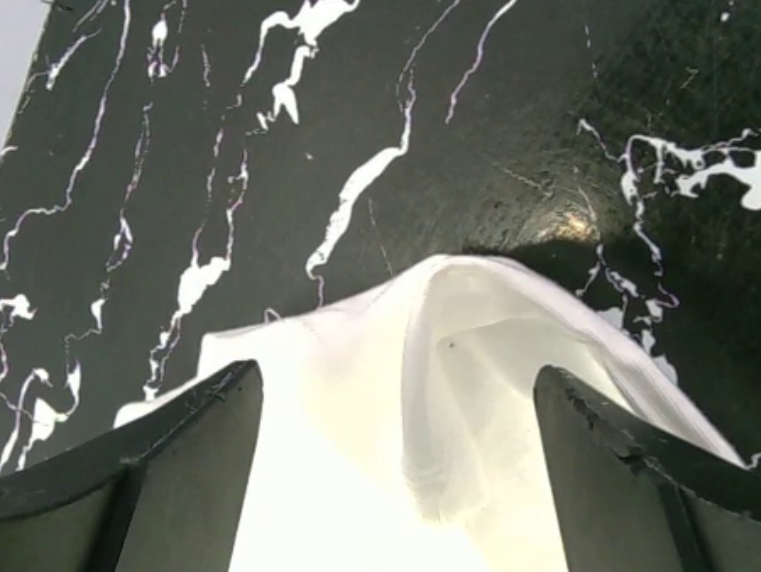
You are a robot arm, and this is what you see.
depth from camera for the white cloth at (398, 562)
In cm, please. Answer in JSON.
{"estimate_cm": 19.2}
